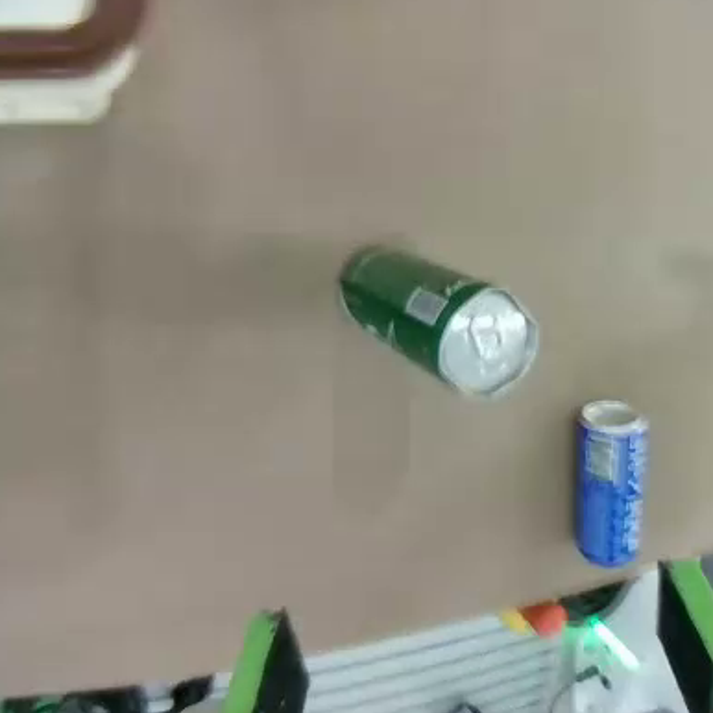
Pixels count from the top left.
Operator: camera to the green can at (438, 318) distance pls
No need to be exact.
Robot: Depth: 30 centimetres.
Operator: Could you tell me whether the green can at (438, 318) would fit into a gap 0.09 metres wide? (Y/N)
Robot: Y
